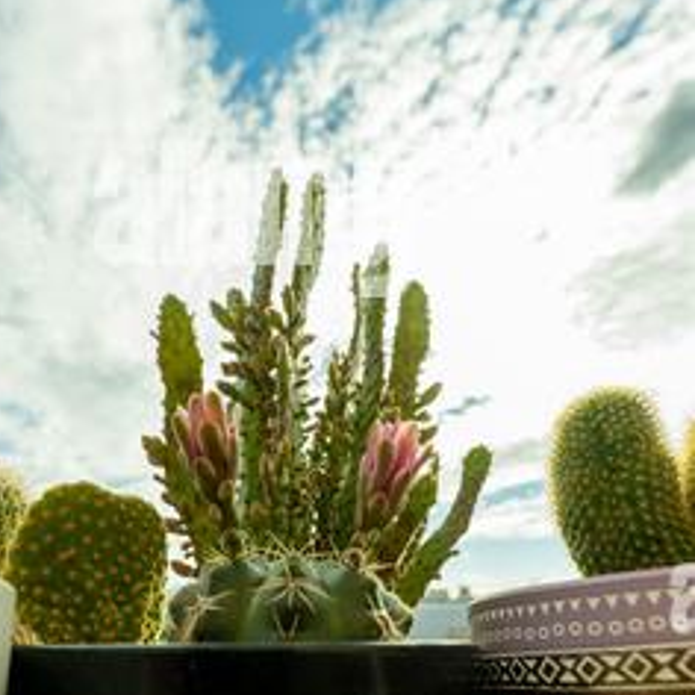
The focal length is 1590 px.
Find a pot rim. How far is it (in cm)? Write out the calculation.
Pixel: (240, 646)
Edges: (16, 646), (469, 646)
Span in pixels = 469 − 16 = 453 px
Real span ≈ 12.3 cm
Depth = focal length × real span / span in pixels = 1590 × 12.3 / 453 = 43.2 cm
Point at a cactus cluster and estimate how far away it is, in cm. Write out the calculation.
Pixel: (298, 454)
Edges: (281, 178), (310, 637)
Span in pixels = √((310 − 281)² + (637 − 178)²) = 460 px
Real span ≈ 15.5 cm
Depth = focal length × real span / span in pixels = 1590 × 15.5 / 460 = 53.6 cm
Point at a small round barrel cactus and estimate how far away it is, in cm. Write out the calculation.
Pixel: (287, 602)
Edges: (172, 602), (410, 611)
Span in pixels = √((410 − 172)² + (611 − 602)²) = 238 px
Real span ≈ 7.2 cm
Depth = focal length × real span / span in pixels = 1590 × 7.2 / 238 = 48.1 cm
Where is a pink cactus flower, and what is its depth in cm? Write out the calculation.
Pixel: (207, 440)
Edges: (195, 393), (219, 490)
Span in pixels = √((219 − 195)² + (490 − 393)²) = 100 px
Real span ≈ 3.2 cm
Depth = focal length × real span / span in pixels = 1590 × 3.2 / 100 = 50.9 cm
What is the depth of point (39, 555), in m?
0.583
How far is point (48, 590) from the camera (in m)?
0.578
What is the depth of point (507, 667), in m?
0.478
